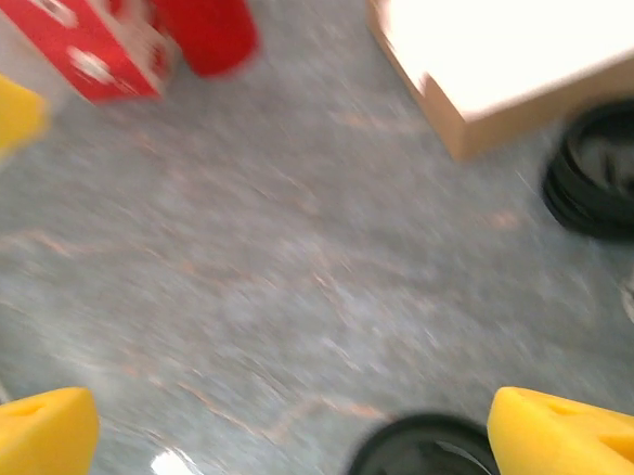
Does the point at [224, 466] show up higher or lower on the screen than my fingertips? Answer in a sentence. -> The point at [224, 466] is lower in the photo.
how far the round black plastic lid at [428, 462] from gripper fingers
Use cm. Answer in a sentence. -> The distance from the fingertips to the round black plastic lid at [428, 462] is 12.7 centimeters.
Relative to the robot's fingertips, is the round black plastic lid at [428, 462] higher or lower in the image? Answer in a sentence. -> The round black plastic lid at [428, 462] is lower in the image.
